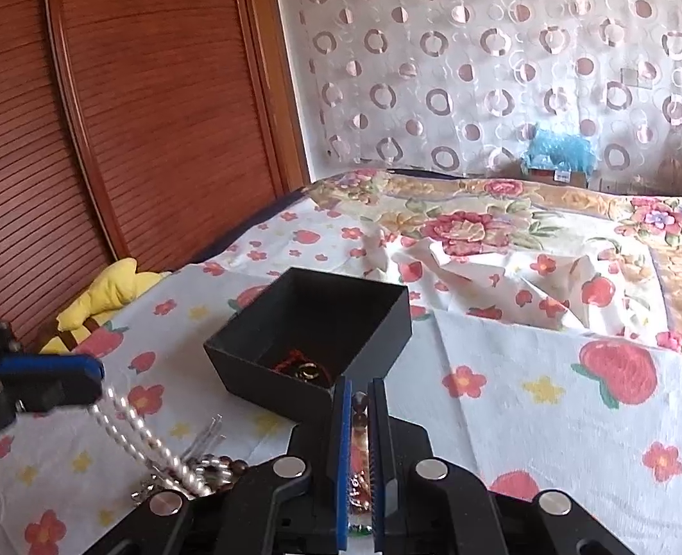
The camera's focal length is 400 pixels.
- Could you check which is nearer to the camera, the metal hair comb at [203, 448] or the floral cover at [522, 232]?
- The metal hair comb is closer to the camera.
- Could you check which is nearer to the camera, point [113, 185] or point [510, 66]?
- Point [113, 185] is closer to the camera.
- Could you check which is nearer to the camera, point [384, 232] or point [69, 234]?
- Point [69, 234] is closer to the camera.
- Could you check which is nearer to the camera, point [239, 464] or point [140, 124]?
- Point [239, 464] is closer to the camera.
- how far away is point [219, 176] from the camera in this shot
In cm, please.
- It's about 121.6 cm away.
